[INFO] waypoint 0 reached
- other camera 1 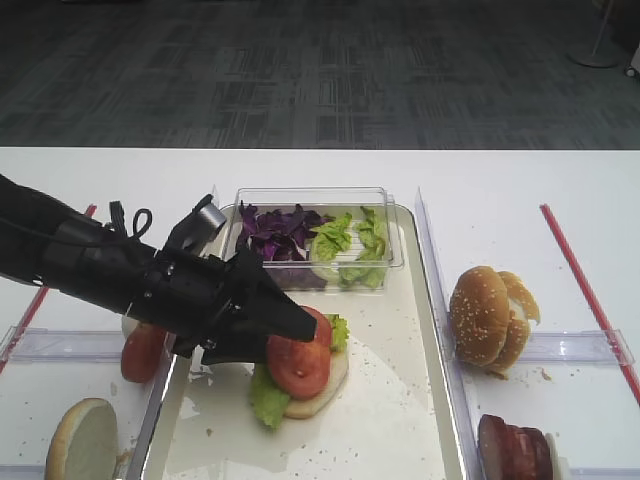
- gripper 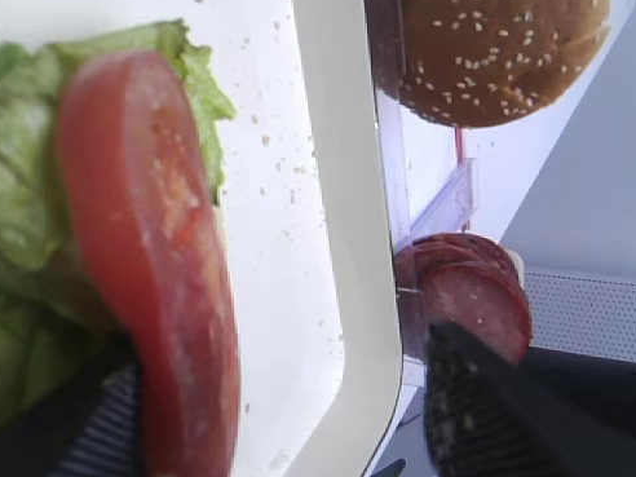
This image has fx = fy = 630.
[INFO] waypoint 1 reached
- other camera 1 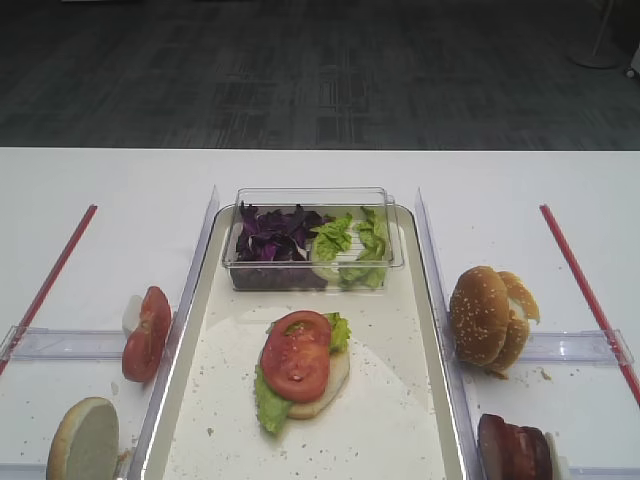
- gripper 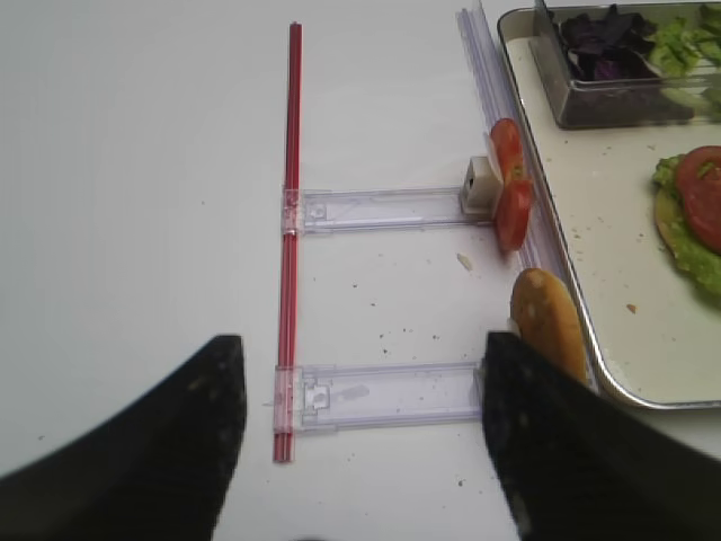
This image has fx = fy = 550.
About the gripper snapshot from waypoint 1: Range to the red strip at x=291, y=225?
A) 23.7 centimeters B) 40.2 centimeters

B)

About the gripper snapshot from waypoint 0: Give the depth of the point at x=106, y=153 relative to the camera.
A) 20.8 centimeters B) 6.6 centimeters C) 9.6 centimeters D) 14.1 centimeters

C)

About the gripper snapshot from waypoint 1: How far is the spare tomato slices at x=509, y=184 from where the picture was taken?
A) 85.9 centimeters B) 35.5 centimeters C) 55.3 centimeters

B)

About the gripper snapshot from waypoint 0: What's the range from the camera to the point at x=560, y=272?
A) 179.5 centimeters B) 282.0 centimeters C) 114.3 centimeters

A)

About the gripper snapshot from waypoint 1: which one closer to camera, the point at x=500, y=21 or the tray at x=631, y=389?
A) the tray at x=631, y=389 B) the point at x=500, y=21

A)

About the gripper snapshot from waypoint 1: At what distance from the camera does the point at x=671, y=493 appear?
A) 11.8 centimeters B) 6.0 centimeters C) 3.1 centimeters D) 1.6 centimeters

B)

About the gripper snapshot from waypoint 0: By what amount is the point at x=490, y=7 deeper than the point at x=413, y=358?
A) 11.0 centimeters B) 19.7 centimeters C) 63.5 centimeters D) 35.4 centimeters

A)

